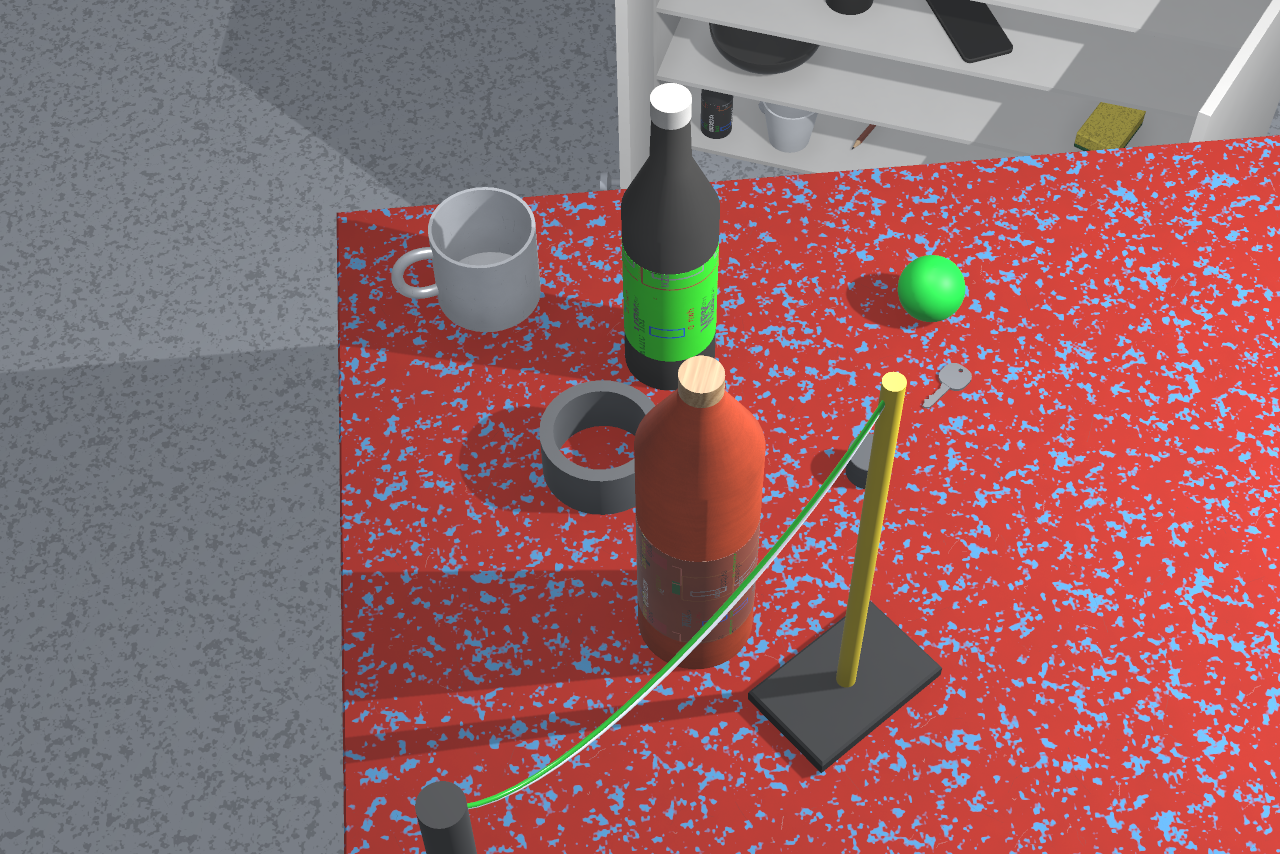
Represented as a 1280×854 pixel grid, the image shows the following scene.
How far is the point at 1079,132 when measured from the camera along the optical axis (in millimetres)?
2782

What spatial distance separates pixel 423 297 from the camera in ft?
5.351

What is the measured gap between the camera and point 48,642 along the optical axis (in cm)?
250.8

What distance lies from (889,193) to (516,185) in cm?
132.2

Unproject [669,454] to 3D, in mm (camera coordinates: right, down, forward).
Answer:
(19, 18, 1248)

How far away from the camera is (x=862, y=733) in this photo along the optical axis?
1398mm

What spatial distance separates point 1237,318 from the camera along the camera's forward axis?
163.4cm

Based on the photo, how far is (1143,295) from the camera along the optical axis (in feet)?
5.413

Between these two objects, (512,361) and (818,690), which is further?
(512,361)

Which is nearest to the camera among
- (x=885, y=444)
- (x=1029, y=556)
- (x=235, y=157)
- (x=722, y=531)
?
(x=885, y=444)

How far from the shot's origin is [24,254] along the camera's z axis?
2.895m

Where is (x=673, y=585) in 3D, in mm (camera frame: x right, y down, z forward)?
(24, 112, 1351)

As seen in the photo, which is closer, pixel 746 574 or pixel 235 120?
pixel 746 574

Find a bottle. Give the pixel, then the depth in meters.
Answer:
(669, 249), 1.450 meters

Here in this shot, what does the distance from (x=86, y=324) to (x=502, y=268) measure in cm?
142.7

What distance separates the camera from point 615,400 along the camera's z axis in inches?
60.81

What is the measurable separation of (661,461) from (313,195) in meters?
1.822

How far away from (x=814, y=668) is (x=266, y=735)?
1.186 metres
